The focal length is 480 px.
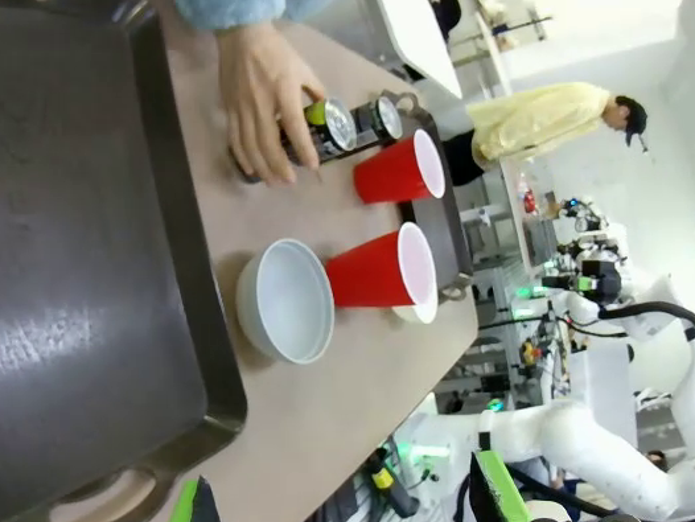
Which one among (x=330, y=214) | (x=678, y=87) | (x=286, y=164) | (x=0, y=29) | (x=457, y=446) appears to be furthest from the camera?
(x=678, y=87)

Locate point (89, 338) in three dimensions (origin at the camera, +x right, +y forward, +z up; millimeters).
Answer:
(-174, 288, -51)

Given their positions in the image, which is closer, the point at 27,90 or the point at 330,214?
the point at 27,90

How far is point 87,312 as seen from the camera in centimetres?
29.1

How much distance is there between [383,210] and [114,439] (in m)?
0.523

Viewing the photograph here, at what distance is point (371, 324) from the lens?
2.064ft

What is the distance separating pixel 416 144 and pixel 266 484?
420 mm

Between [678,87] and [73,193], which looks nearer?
[73,193]

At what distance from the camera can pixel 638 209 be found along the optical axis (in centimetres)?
397.0

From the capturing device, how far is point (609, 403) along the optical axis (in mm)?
2410

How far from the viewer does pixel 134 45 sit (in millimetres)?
359

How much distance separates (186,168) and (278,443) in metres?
0.265

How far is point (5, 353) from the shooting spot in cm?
23.1

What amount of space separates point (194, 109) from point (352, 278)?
0.238 metres

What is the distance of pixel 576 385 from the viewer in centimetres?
248.1

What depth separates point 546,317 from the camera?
2.425 meters

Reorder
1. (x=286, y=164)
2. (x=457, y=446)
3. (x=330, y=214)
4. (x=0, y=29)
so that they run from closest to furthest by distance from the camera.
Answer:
(x=0, y=29)
(x=286, y=164)
(x=330, y=214)
(x=457, y=446)

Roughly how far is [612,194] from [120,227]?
182.04 inches

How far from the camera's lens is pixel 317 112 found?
0.425m

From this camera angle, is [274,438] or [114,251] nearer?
[114,251]

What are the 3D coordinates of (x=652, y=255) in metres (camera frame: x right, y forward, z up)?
(2.935, 3.981, 0.096)

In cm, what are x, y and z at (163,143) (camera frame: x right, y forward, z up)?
(-14.7, 36.1, 9.7)

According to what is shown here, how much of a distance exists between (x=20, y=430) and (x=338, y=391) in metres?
0.361
